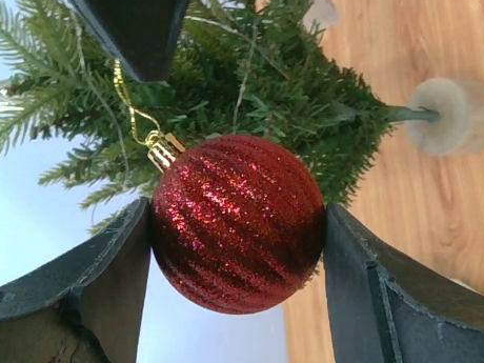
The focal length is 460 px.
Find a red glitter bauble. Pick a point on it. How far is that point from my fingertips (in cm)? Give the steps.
Where the fingertips would meet: at (239, 210), depth ~ 14.9 cm
Red glitter bauble: at (237, 199), depth ~ 12.8 cm
Forward = object depth - fingertip depth = 12.8 - 14.9 = -2.1 cm
Right of the fingertips ~ 0.0 cm
Down from the fingertips ~ -0.5 cm
Straight-line distance = sqrt(forward**2 + right**2 + down**2) = sqrt((-2.1)**2 + 0.0**2 + (-0.5)**2) = 2.2 cm
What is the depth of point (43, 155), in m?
0.620
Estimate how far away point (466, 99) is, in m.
0.410
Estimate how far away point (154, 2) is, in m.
0.142
